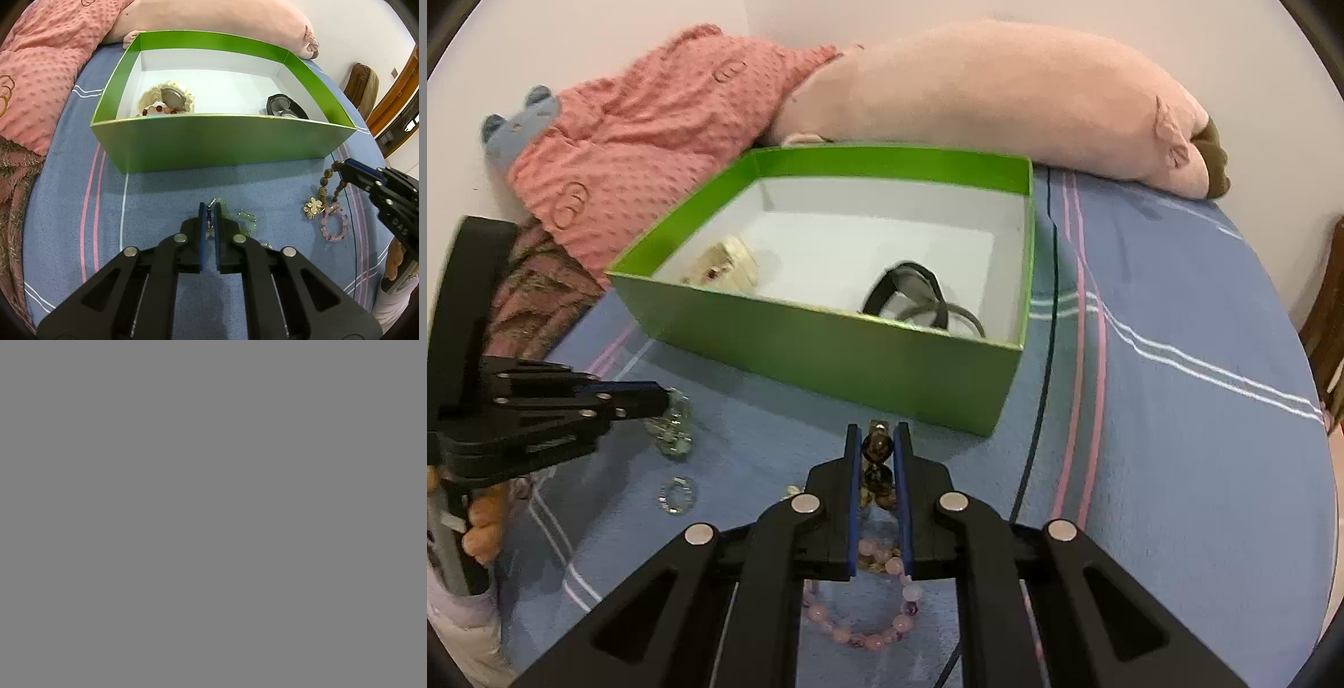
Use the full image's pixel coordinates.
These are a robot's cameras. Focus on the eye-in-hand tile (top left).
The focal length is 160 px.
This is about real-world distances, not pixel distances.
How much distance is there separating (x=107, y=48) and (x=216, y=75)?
323mm

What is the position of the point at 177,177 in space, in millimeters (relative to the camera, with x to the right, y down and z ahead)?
(-30, 10, 150)

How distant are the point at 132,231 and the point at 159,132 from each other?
0.286 feet

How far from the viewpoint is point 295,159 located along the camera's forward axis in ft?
0.602

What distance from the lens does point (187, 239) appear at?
77 millimetres

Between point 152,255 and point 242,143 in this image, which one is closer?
point 152,255

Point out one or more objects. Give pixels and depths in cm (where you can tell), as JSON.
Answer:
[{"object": "green box", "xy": [222, 141], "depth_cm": 12.3}, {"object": "pale green bracelet", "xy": [245, 218]}]

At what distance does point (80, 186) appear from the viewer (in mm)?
126

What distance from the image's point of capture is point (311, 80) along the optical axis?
7.84 inches

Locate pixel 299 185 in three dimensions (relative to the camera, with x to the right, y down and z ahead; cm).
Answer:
(10.8, 2.2, 17.0)

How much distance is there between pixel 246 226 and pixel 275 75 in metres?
0.302

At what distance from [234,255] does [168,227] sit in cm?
7.4

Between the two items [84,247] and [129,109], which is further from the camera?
[129,109]

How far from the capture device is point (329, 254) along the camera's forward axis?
0.132 meters

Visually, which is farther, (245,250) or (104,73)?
(104,73)

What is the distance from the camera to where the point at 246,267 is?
6.0 centimetres

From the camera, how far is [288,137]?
13.3 centimetres

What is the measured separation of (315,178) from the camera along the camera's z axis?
17.9 centimetres
